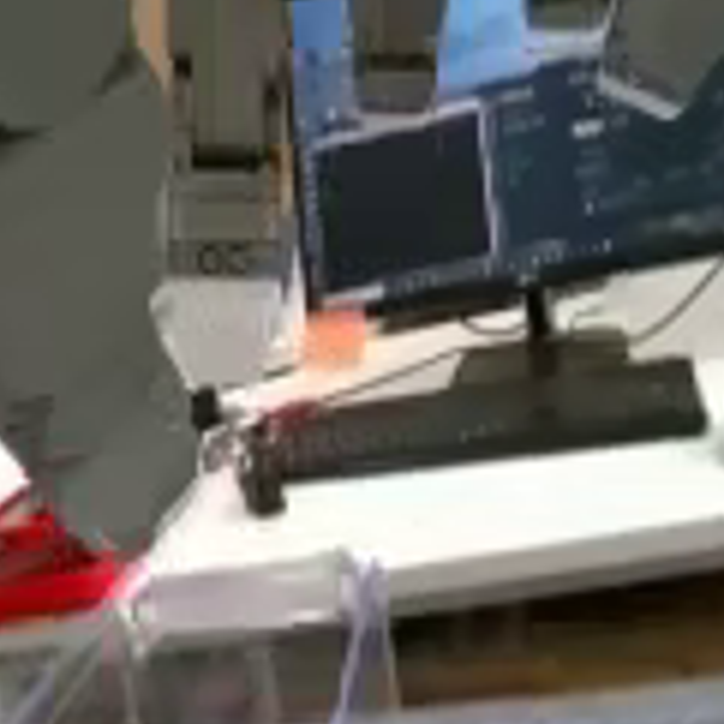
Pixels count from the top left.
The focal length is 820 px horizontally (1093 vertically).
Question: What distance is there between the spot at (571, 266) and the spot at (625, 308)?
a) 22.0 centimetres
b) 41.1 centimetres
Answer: a

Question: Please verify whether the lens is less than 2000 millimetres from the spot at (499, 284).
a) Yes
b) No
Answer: a

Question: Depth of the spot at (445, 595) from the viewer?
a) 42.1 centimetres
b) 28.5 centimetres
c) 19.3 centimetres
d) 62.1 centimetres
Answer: d

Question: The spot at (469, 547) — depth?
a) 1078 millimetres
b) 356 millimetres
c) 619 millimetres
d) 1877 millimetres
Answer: c

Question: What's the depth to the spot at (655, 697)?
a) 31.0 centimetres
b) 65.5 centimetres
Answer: a

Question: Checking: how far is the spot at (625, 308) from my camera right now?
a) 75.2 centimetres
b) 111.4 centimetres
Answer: b

